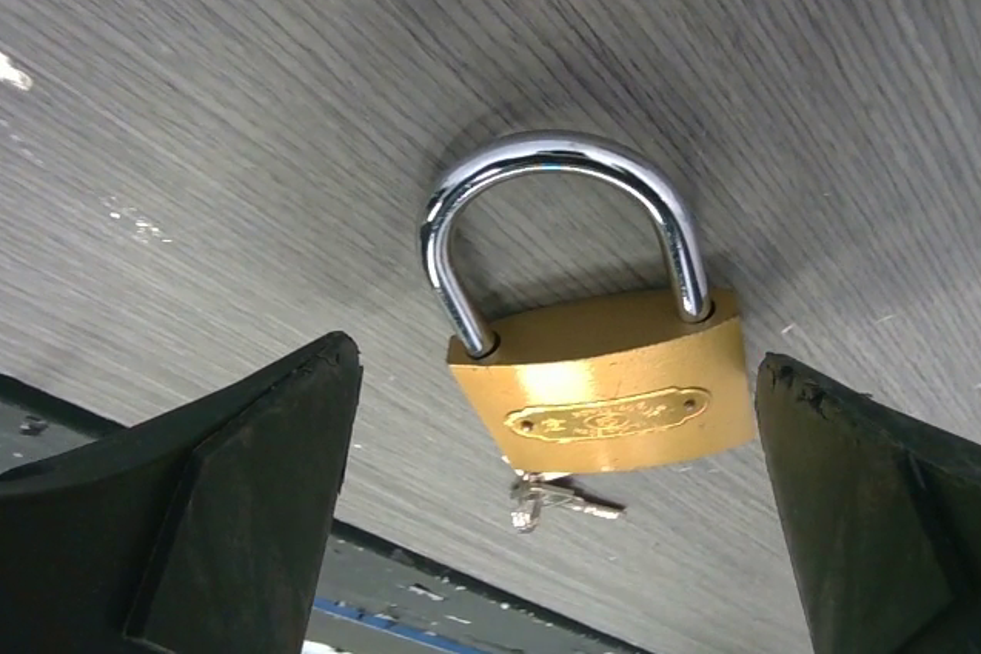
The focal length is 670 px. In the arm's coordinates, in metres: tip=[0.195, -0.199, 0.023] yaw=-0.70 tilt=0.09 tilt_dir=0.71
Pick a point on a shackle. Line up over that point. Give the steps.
Shackle: pixel (565, 153)
Where the gripper would land: (558, 367)
Error right in the picture ≈ 0.002 m
Error up in the picture ≈ 0.052 m
Picture right, in the arm's axes = (cos(yaw), sin(yaw)) = (cos(-0.70), sin(-0.70)) = (0.765, -0.644)
Picture up, in the arm's axes = (-sin(yaw), cos(yaw)) = (0.644, 0.765)
Move = error right × picture right + error up × picture up = 0.002 × (0.765, -0.644) + 0.052 × (0.644, 0.765) = (0.035, 0.038) m
New position = tip + move = (0.195, -0.199) + (0.035, 0.038) = (0.230, -0.161) m
Distance to move = √(0.035² + 0.038²) = 0.052 m
Lined up to begin with (within 0.02 m)? 0.052 ≥ 0.02, so no
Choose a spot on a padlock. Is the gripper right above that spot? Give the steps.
Padlock: pixel (602, 380)
Where the gripper would land: (558, 367)
Error right in the picture ≈ 0.010 m
Error up in the picture ≈ 0.001 m
Picture right, in the arm's axes = (cos(yaw), sin(yaw)) = (cos(-0.70), sin(-0.70)) = (0.765, -0.644)
Picture up, in the arm's axes = (-sin(yaw), cos(yaw)) = (0.644, 0.765)
Move = error right × picture right + error up × picture up = 0.010 × (0.765, -0.644) + 0.001 × (0.644, 0.765) = (0.008, -0.006) m
New position = tip + move = (0.195, -0.199) + (0.008, -0.006) = (0.203, -0.205) m
Distance to move = √(0.008² + (-0.006)²) = 0.010 m
Lined up (within 0.02 m)? 0.010 < 0.02, so yes
